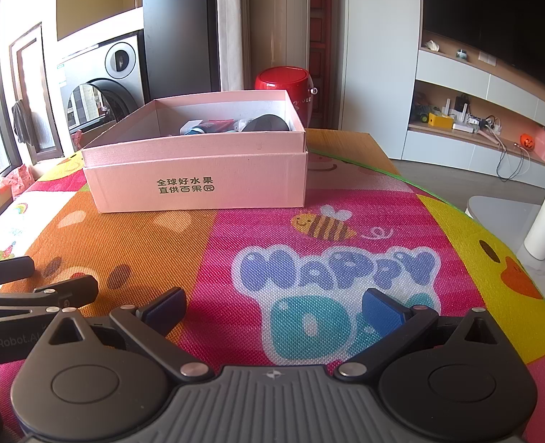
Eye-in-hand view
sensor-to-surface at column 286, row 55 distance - 122.1 cm
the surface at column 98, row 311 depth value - 12.7 cm
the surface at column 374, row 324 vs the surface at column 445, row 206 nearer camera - the surface at column 374, row 324
